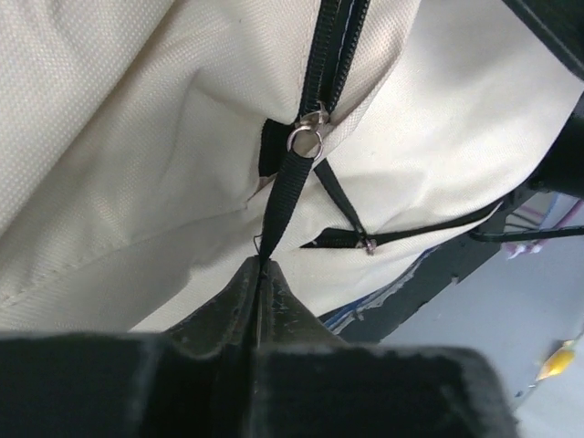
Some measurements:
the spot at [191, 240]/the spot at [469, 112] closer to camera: The spot at [191, 240].
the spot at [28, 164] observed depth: 4 inches.
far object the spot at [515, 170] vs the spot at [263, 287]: The spot at [515, 170].
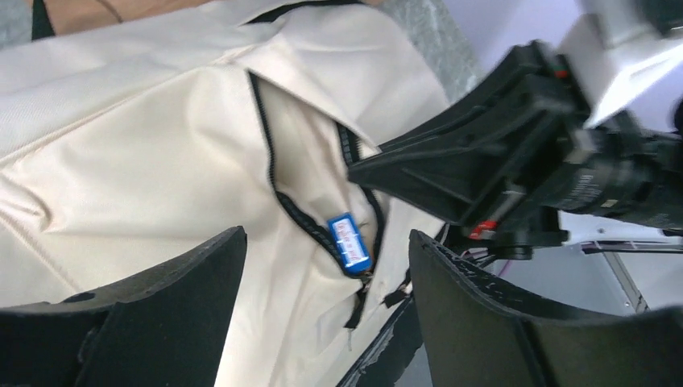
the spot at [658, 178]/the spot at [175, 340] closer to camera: The spot at [175, 340].
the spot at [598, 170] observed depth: 7 inches.
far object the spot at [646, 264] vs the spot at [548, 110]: The spot at [646, 264].
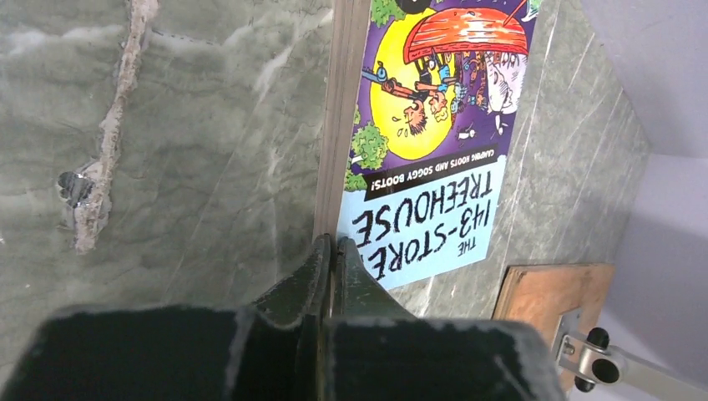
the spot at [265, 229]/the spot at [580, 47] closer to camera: The spot at [265, 229].
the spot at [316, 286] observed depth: 4 inches.
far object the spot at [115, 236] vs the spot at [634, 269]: The spot at [634, 269].
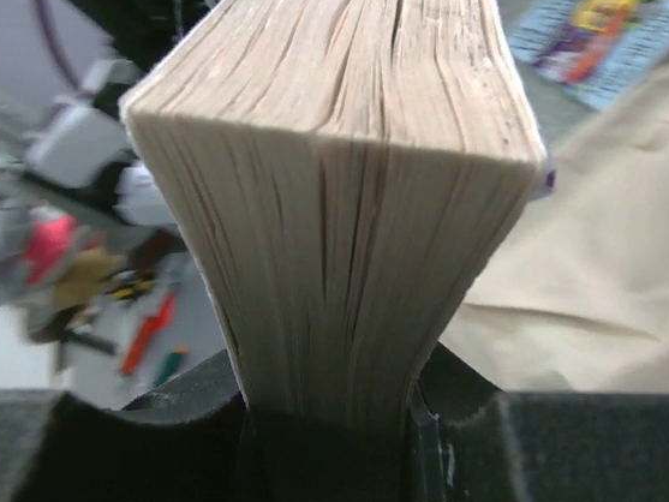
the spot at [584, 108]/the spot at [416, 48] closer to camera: The spot at [416, 48].
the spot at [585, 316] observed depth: 14 inches.
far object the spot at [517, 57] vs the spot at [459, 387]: The spot at [517, 57].
